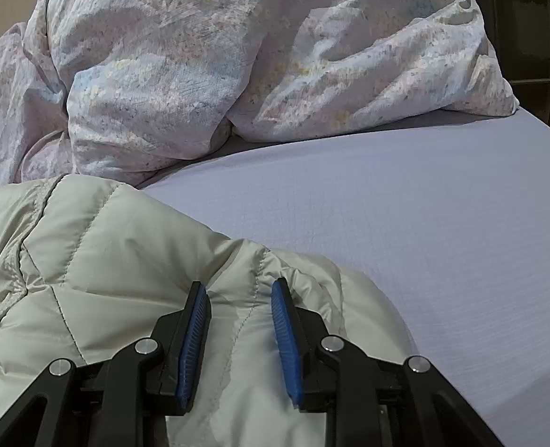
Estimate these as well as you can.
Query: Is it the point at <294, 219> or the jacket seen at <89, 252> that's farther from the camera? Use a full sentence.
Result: Ranking the point at <294, 219> and the jacket seen at <89, 252> by depth, the farther comes out as the point at <294, 219>.
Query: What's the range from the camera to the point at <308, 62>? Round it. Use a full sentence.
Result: From where the picture was taken, the point at <308, 62> is about 25 cm away.
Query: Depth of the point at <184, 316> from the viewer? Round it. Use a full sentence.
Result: The camera is separated from the point at <184, 316> by 9 cm.
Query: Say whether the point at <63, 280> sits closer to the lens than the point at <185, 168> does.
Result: yes
